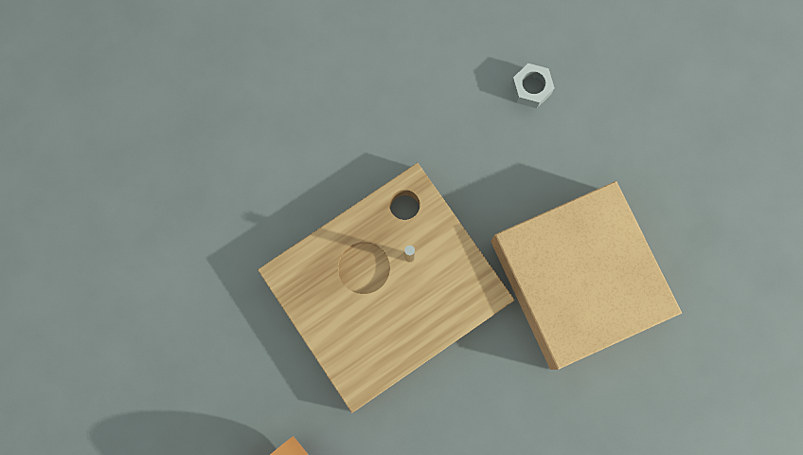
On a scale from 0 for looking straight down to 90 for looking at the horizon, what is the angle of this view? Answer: 10°
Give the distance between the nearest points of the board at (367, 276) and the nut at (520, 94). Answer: 3.4 in
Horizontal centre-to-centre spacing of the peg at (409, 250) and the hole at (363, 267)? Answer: 1.2 in
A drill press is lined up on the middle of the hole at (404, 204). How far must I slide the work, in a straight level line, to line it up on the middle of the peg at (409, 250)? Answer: 1.4 in
